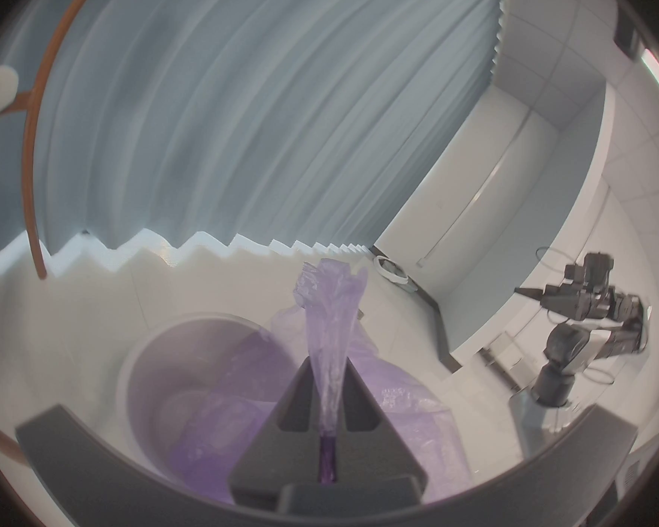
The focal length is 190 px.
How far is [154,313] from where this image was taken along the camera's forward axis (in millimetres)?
396

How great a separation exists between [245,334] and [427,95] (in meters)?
1.385

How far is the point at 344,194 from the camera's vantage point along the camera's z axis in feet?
3.367

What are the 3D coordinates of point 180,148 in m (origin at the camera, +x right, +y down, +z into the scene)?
(-0.382, -0.295, 0.368)

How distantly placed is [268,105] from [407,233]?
1.923 m

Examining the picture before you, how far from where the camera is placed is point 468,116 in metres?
1.512

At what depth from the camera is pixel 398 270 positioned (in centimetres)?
198.8

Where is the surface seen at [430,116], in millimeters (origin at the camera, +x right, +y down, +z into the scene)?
(680, -967, 1003)

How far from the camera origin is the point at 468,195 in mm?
1726

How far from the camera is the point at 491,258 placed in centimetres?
151.5

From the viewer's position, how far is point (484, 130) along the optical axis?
58.78 inches

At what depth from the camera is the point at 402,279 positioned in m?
1.788

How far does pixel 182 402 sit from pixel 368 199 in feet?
4.343

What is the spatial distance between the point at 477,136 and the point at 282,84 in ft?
7.379

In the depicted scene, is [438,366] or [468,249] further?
[468,249]

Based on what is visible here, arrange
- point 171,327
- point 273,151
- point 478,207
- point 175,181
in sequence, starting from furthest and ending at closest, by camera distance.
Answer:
point 478,207 → point 273,151 → point 175,181 → point 171,327

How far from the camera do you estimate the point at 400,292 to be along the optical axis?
5.639 ft

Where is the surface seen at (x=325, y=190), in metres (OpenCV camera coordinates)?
(-0.019, -0.347, 0.886)

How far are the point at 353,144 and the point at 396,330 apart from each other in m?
1.012

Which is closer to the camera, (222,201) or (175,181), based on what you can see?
(175,181)

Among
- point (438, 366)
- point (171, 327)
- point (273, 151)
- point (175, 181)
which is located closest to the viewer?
point (171, 327)

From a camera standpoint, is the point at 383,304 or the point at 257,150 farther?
the point at 383,304

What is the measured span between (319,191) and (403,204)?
4.739ft
